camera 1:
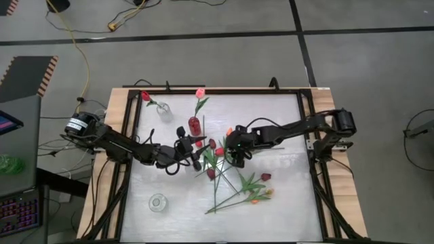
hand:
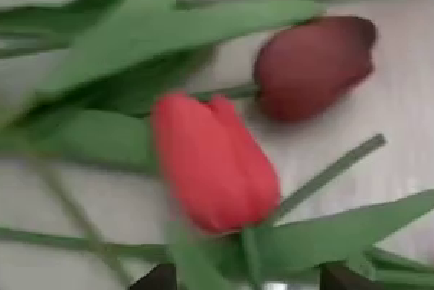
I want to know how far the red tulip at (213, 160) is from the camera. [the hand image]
6 inches
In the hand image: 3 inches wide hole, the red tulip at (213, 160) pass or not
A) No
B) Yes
B)
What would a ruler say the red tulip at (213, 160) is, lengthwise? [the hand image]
2 inches
